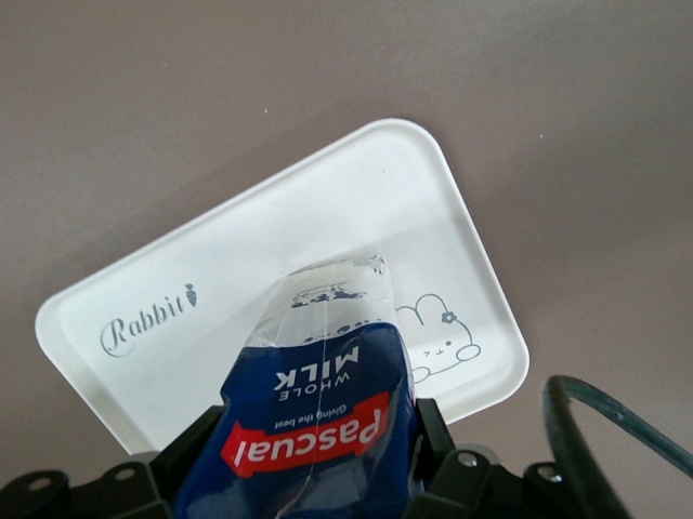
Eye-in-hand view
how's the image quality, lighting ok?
Dim but reasonably sharp
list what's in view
A blue and white Pascual whole milk package in a black gripper, a white tray with a rabbit drawing, a dark cable and a brownish-grey surface.
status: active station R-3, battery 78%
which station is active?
R-3
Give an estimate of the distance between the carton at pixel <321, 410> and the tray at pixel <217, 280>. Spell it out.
eighteen centimetres
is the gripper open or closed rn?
Partly open, around an item
